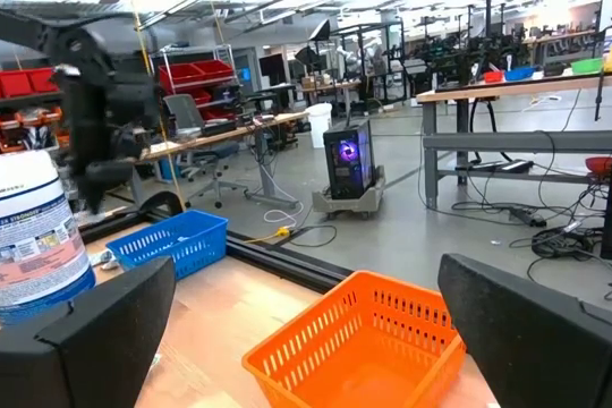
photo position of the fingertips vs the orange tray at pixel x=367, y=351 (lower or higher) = higher
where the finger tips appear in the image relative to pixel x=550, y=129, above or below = below
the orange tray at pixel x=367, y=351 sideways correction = 3.0 in right
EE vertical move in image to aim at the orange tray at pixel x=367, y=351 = down
